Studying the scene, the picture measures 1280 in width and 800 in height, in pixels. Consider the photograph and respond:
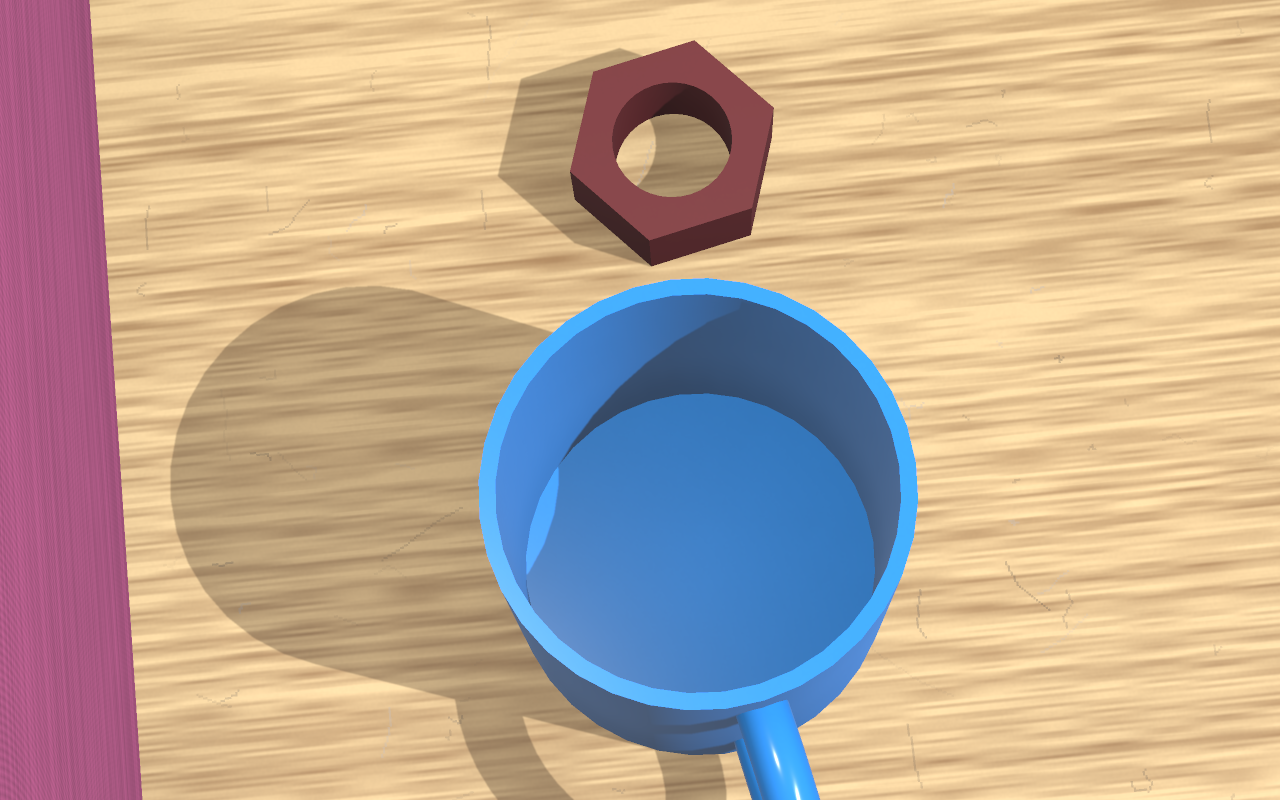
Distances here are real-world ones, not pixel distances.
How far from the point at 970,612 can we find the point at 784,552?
0.040 m

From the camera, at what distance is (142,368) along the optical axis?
22.79 inches

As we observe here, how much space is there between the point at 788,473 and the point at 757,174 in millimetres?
62

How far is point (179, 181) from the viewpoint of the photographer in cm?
58.8

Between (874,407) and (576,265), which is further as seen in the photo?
(576,265)

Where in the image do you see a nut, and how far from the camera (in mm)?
(652, 96), 574 mm

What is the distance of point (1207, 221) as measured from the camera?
58.0cm

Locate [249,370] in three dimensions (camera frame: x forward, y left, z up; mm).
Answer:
(578, 83, 6)

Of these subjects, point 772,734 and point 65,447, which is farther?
point 65,447

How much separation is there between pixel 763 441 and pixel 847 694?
55mm

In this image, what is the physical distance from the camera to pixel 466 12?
0.594m

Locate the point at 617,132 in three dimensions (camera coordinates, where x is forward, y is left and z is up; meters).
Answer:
(0.575, 0.005, 0.056)

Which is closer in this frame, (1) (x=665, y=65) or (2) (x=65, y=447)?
(2) (x=65, y=447)

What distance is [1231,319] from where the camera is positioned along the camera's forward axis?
57.5 cm

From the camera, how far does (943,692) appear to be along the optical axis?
1.835 ft

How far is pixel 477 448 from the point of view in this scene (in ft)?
1.880

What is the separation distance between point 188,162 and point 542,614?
126mm

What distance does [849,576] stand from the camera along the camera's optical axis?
56.1 centimetres
